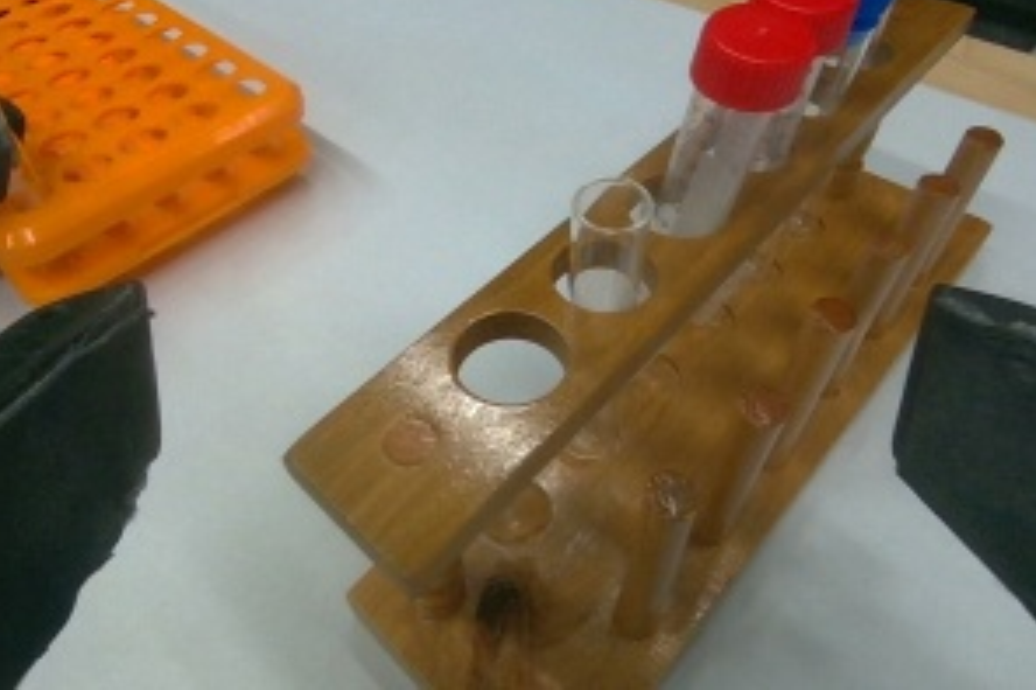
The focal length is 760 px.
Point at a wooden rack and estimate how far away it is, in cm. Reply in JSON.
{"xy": [537, 586], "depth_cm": 18.7}
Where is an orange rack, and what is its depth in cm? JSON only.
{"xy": [166, 138], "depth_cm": 28.3}
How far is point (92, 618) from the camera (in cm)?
20.5
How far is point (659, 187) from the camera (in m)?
0.177
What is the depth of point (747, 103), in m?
0.140
